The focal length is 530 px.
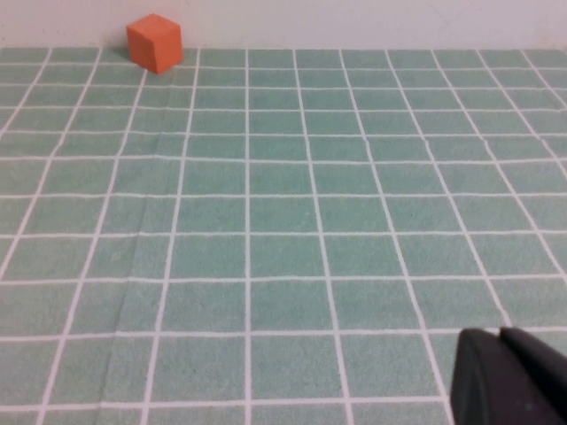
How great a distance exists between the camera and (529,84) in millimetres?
534

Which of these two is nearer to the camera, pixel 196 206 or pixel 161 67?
pixel 196 206

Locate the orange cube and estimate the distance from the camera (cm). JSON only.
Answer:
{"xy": [155, 42], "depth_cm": 49.2}

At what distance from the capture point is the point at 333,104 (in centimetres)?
49.1

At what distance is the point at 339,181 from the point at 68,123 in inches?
8.88

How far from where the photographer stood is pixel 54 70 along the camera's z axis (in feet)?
1.655

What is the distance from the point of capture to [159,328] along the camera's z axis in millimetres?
292

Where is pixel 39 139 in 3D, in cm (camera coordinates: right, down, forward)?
(-18.4, -6.2, 41.9)

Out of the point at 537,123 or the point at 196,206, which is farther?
the point at 537,123

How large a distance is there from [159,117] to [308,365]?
265mm

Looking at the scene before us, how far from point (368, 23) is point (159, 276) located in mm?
374

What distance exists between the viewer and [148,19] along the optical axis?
0.516 meters

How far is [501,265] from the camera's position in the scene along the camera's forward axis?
34.7 centimetres

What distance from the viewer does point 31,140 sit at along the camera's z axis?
0.418 metres

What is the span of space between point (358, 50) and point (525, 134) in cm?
19.8

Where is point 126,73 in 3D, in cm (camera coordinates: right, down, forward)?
(-14.2, -13.8, 51.0)

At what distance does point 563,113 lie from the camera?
496 millimetres
